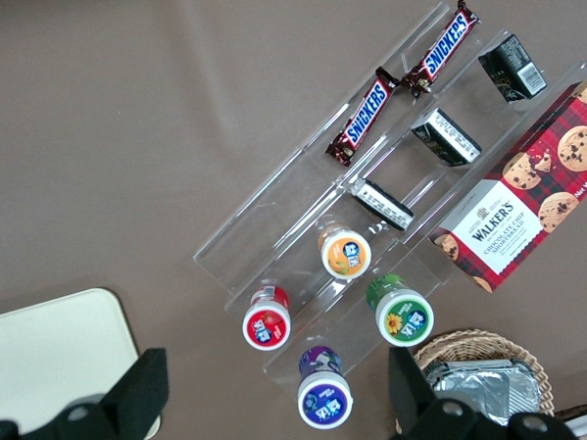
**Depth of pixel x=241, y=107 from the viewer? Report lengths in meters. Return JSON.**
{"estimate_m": 0.563}

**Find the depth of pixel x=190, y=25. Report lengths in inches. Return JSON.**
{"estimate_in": 21.6}

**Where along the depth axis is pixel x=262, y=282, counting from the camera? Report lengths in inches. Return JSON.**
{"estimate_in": 22.9}

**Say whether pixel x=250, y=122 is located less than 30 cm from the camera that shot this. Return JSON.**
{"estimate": false}

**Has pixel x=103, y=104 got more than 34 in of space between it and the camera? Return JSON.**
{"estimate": false}

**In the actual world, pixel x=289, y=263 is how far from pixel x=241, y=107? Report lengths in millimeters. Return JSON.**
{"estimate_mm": 238}

